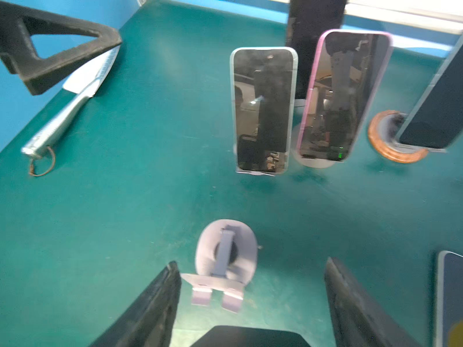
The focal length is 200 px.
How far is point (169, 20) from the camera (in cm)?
49.4
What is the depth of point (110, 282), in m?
0.261
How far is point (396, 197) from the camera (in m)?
0.287
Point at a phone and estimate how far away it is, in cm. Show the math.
Position in the image: (351, 58)
Edges: (308, 87), (371, 101)
Apparent size = sqrt((371 - 308)^2 + (101 - 87)^2) = 65 px
True size: about 7.3 cm
Distance = focal length * true size / apparent size = 200 * 7.3 / 65 = 22.5 cm
